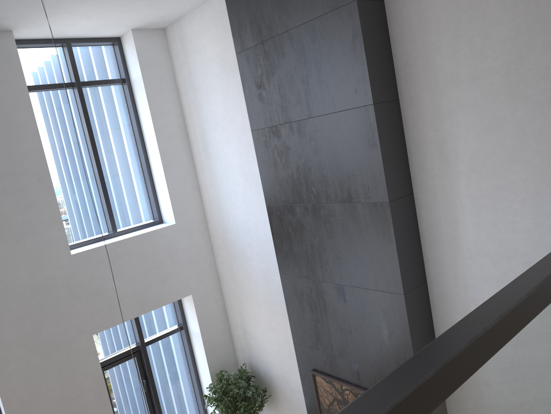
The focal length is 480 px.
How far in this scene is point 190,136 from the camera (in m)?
6.12

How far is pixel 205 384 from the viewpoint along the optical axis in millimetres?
6533

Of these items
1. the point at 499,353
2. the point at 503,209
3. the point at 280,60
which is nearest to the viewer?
the point at 499,353

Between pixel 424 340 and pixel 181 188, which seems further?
pixel 181 188

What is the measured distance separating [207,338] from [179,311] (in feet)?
1.74

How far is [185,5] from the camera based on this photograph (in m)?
5.19

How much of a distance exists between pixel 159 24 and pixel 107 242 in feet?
8.78

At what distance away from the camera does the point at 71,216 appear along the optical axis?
569cm

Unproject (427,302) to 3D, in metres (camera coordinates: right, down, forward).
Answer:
(1.24, 0.77, 3.88)

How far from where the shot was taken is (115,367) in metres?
6.01

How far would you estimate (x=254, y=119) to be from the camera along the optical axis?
4553mm

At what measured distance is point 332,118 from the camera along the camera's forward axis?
12.5 feet

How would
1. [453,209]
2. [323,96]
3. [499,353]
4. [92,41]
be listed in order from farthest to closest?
[92,41] → [323,96] → [453,209] → [499,353]

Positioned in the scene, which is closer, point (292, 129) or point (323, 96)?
point (323, 96)

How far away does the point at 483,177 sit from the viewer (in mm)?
3311

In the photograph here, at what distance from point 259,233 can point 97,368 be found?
2394mm

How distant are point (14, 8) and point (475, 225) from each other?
4.35m

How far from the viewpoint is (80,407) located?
17.3 feet

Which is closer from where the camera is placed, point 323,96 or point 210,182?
point 323,96

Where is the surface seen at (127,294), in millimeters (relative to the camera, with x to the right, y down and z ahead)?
(-1751, 1027, 5638)

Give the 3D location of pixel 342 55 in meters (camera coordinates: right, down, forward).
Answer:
(0.50, -1.14, 3.58)

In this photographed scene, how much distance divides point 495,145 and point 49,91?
4.81 m

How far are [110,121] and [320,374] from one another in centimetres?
393
